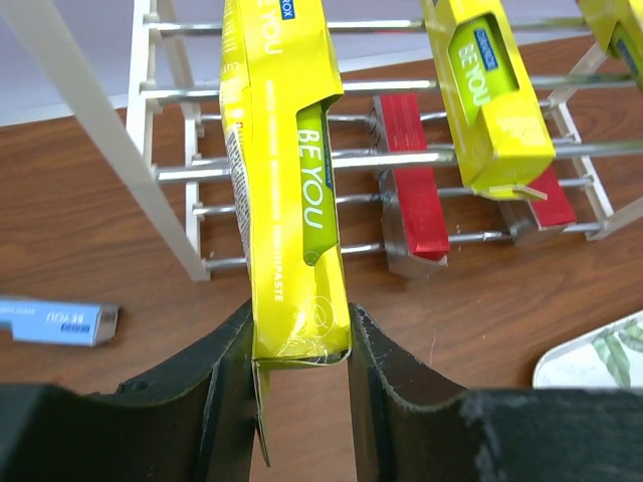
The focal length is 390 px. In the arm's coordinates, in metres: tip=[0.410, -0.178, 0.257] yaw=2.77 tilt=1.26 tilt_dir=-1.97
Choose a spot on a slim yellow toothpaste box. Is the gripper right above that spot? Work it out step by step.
Slim yellow toothpaste box: pixel (279, 72)
Where the gripper would land: (306, 308)
Error right in the image ≈ -0.013 m
Error up in the image ≈ 0.084 m
Image right, in the arm's axes = (cos(yaw), sin(yaw)) = (cos(2.77), sin(2.77)) = (-0.932, 0.363)
Image up, in the arm's axes = (-sin(yaw), cos(yaw)) = (-0.363, -0.932)
Move = error right · image right + error up · image up = -0.013 · (-0.932, 0.363) + 0.084 · (-0.363, -0.932) = (-0.018, -0.083) m
New position = tip + move = (0.410, -0.178) + (-0.018, -0.083) = (0.392, -0.261) m
Length of the move = √((-0.018)² + (-0.083)²) = 0.085 m
Lined up (within 0.02 m)? 0.085 ≥ 0.02, so no
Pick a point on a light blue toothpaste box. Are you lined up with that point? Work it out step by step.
Light blue toothpaste box: pixel (34, 320)
Where the gripper would land: (306, 308)
Error right in the image ≈ -0.218 m
Error up in the image ≈ 0.034 m (measured in the arm's xy plane; from this camera angle, the point appears below the landing spot)
Image right, in the arm's axes = (cos(yaw), sin(yaw)) = (cos(2.77), sin(2.77)) = (-0.932, 0.363)
Image up, in the arm's axes = (-sin(yaw), cos(yaw)) = (-0.363, -0.932)
Move = error right · image right + error up · image up = -0.218 · (-0.932, 0.363) + 0.034 · (-0.363, -0.932) = (0.191, -0.111) m
New position = tip + move = (0.410, -0.178) + (0.191, -0.111) = (0.601, -0.289) m
Length of the move = √(0.191² + (-0.111)²) = 0.221 m
Lined up (within 0.02 m)? 0.221 ≥ 0.02, so no
